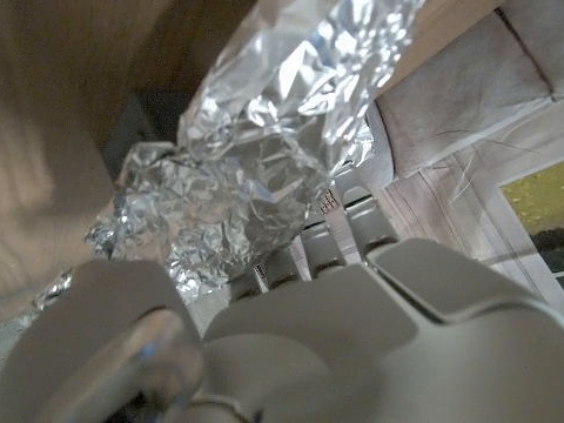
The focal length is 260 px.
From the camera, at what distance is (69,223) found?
0.201 metres

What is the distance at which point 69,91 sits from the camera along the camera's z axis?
0.094 m

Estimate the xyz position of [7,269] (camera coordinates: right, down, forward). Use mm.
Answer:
(-255, 50, 214)

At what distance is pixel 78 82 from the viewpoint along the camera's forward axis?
94mm

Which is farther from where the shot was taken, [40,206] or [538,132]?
[538,132]

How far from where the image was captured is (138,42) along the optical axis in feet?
0.310

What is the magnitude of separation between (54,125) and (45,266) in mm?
250

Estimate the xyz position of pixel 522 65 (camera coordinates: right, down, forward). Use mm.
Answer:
(279, -158, 347)

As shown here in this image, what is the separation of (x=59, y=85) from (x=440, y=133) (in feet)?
1.490

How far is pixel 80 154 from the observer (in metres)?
0.132

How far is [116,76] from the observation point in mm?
102

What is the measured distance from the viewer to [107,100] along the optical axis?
4.32 inches

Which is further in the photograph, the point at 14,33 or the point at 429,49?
the point at 429,49

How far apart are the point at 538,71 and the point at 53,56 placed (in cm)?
46.1

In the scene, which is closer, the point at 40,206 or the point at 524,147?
the point at 40,206

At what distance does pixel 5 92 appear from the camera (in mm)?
79

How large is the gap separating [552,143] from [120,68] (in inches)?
17.98
